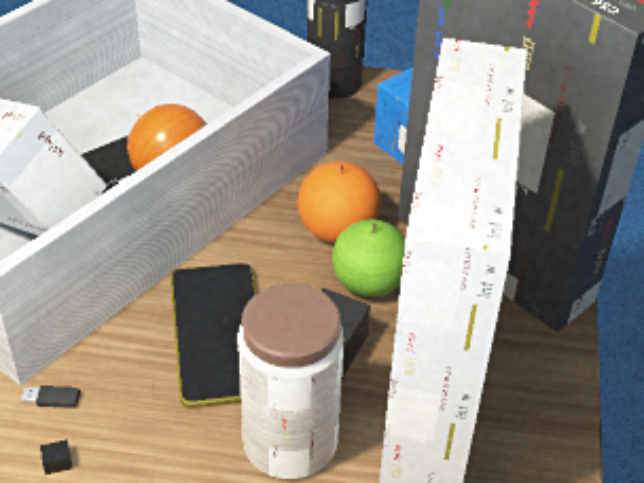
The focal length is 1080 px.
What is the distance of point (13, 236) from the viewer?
0.984 m

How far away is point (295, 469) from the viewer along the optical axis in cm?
79.6

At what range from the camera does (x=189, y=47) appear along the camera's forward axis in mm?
1117

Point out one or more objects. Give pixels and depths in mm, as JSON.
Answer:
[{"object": "jar", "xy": [291, 380], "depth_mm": 722}, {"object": "phone", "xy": [210, 331], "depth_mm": 902}, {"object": "box", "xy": [452, 280], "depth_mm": 598}]

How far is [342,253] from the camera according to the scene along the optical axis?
913mm

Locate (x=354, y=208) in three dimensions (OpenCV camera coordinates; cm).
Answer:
(2.9, -2.9, 94.5)

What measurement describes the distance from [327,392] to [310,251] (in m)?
0.254

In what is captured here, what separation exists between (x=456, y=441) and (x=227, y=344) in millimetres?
257

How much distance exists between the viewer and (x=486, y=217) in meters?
0.594

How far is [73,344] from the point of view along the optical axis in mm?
897

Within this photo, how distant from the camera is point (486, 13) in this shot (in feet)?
2.632

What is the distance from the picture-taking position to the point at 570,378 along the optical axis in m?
0.884

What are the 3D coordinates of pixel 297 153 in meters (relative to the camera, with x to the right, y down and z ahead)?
(-0.023, -0.084, 1.037)
